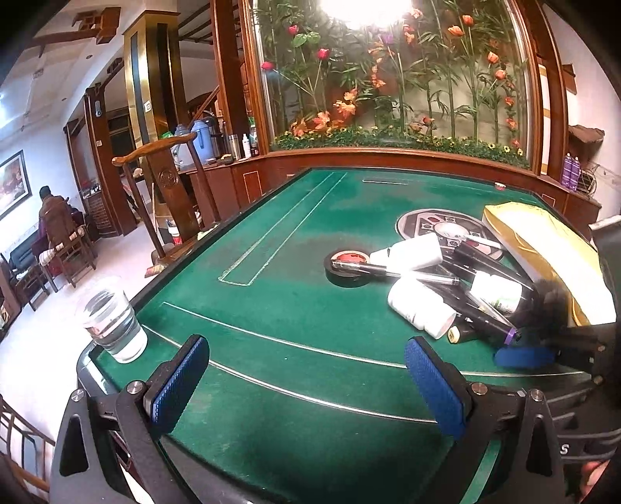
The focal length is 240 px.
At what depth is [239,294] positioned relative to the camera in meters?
0.274

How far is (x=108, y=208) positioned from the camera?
261.7 centimetres

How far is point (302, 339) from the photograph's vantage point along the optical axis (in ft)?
0.691

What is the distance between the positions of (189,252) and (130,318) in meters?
0.184

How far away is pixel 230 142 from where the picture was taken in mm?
1425

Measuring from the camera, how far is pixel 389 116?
1.131m

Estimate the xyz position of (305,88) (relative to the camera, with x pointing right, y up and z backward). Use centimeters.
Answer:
(-0.6, 111.1, -117.1)

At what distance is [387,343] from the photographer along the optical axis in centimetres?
19.4

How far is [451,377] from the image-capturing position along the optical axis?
71mm

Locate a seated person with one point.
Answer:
[52, 200]

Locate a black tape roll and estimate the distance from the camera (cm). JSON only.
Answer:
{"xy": [347, 281], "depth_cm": 25.7}

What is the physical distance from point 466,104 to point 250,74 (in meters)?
1.364

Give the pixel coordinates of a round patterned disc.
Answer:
(439, 229)

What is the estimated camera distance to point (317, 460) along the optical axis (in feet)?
0.394

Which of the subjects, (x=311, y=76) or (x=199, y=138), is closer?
(x=311, y=76)

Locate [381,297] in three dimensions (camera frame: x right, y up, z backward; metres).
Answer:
(0.079, -0.032, -0.242)

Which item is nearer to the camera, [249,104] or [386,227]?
[386,227]

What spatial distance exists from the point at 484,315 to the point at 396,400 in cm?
11.2

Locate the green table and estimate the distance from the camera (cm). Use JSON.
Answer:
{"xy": [272, 310], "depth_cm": 24.6}

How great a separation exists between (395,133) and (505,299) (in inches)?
52.92

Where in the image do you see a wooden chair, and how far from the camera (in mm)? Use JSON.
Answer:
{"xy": [163, 175], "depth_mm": 886}
